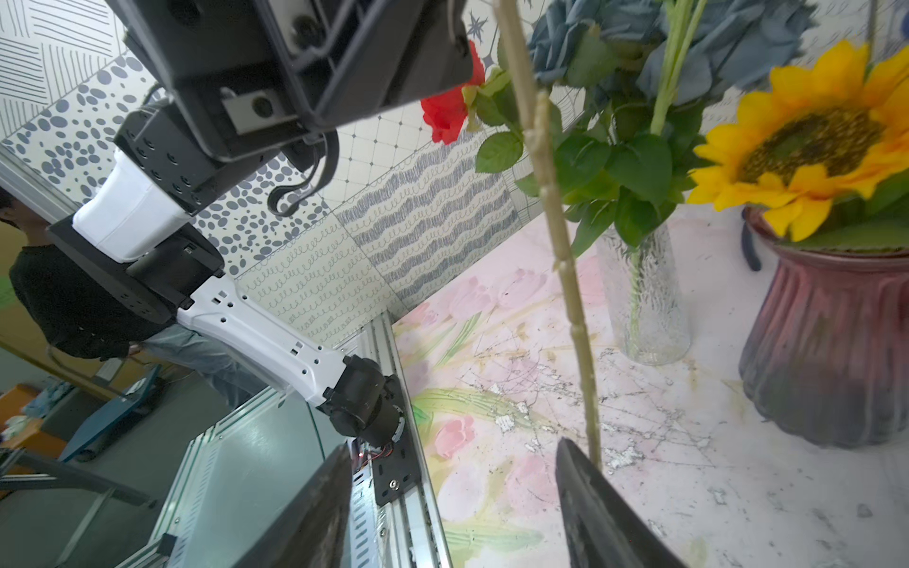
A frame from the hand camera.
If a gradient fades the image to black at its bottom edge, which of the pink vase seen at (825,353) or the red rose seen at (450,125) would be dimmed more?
the pink vase

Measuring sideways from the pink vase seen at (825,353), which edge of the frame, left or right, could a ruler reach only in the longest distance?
left

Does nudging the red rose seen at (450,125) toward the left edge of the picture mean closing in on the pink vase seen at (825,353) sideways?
no

